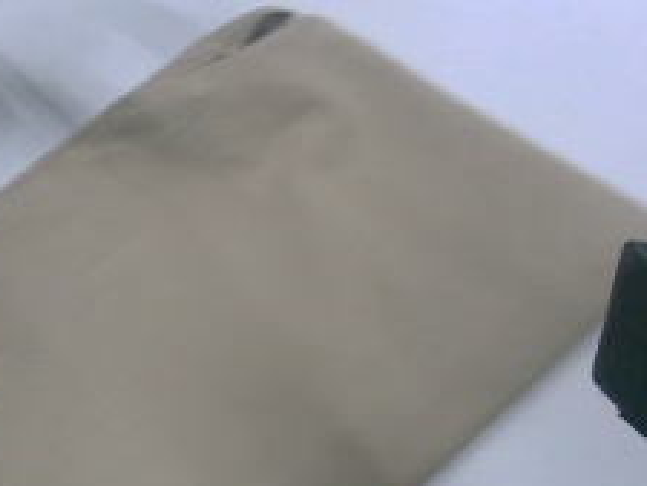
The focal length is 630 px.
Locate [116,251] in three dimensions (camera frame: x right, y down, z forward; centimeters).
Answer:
(-7.4, 0.3, 21.7)

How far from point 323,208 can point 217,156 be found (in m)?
0.05

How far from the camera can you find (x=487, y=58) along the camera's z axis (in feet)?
0.92

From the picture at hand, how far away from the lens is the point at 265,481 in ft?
0.54

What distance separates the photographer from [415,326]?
193mm

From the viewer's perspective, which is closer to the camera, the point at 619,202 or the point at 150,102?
the point at 619,202

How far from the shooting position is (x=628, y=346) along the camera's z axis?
0.09 meters

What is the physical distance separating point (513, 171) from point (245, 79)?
12.0 centimetres

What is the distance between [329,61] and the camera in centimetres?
28.3

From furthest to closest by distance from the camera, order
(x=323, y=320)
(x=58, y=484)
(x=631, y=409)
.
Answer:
(x=323, y=320), (x=58, y=484), (x=631, y=409)

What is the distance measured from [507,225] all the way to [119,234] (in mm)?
135

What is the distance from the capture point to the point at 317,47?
0.29 m

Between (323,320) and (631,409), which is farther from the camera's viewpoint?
(323,320)

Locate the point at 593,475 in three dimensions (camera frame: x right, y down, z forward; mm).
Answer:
(69, 60, 166)

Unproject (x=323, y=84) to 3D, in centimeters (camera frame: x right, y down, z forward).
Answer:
(-0.1, -6.7, 27.2)

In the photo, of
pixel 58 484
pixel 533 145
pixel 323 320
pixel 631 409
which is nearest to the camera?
pixel 631 409

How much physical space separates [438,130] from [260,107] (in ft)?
0.24

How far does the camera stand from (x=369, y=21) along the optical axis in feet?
1.00

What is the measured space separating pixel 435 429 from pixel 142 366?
0.290 ft

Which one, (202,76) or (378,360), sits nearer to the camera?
(378,360)

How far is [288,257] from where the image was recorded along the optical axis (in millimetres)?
212

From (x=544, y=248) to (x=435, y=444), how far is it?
7.7 cm

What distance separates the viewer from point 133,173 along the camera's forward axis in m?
0.24
